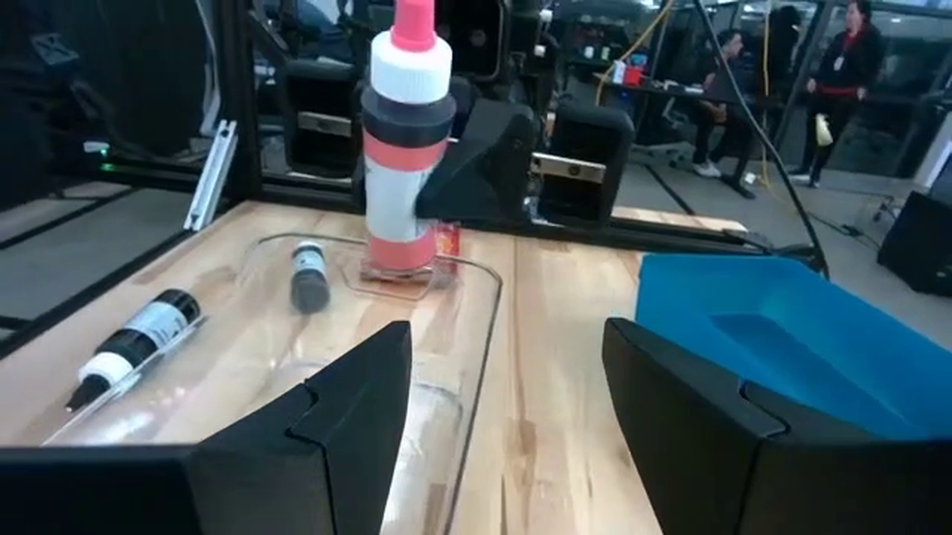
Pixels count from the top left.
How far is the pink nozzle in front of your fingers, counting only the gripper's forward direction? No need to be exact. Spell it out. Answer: Seventy-one millimetres.
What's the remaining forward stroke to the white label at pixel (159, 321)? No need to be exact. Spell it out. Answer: Two hundred twenty millimetres.
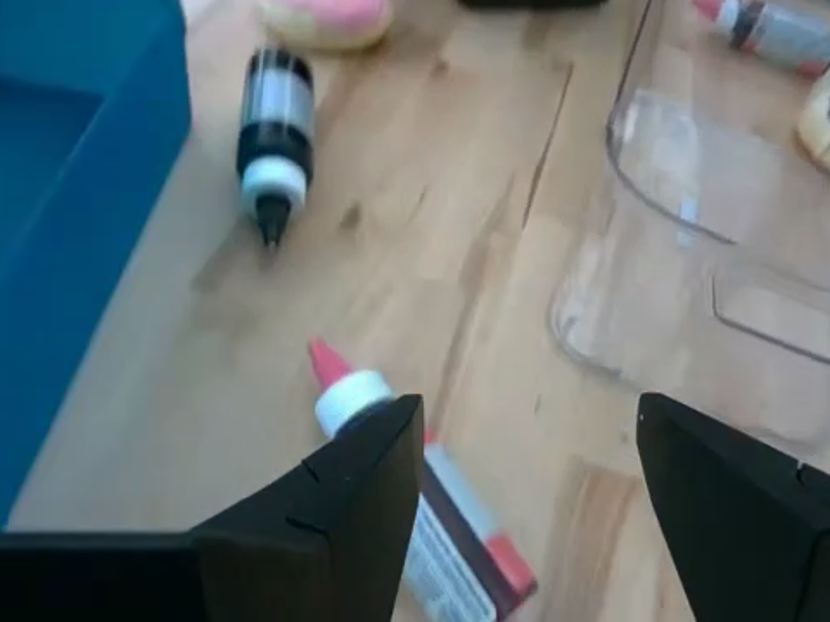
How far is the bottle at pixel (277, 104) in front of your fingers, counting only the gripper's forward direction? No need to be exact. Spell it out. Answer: One hundred eighty-seven millimetres.
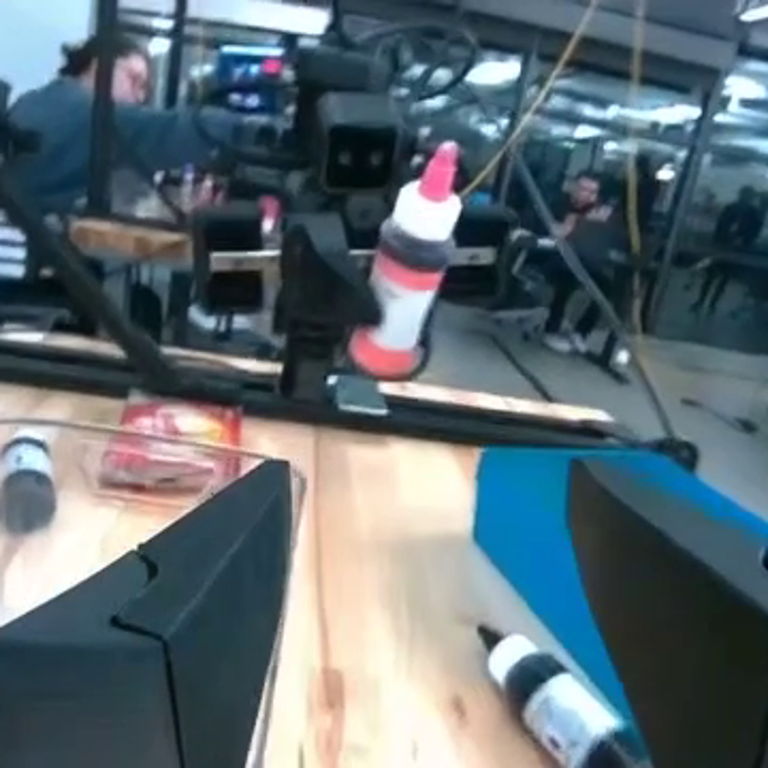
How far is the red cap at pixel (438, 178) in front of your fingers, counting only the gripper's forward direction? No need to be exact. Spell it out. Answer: Two hundred fifteen millimetres.
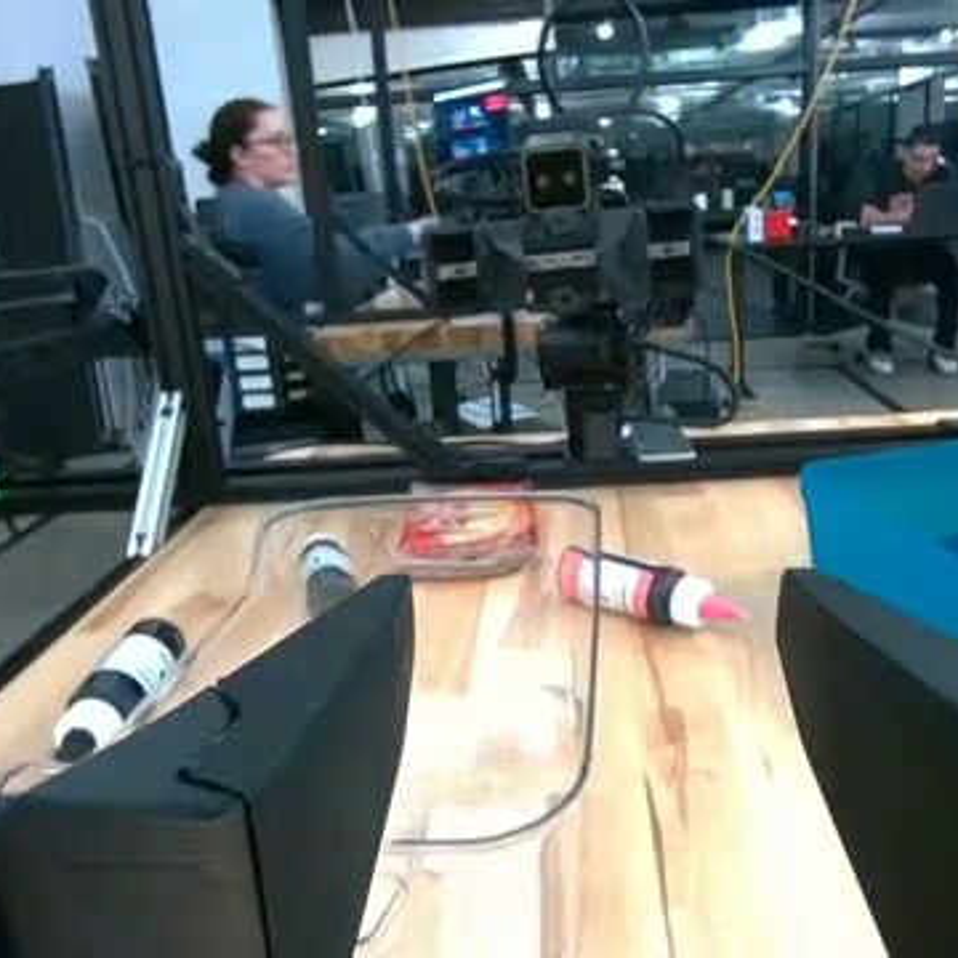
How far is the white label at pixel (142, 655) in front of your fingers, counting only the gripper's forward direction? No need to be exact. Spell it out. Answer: Three hundred one millimetres.
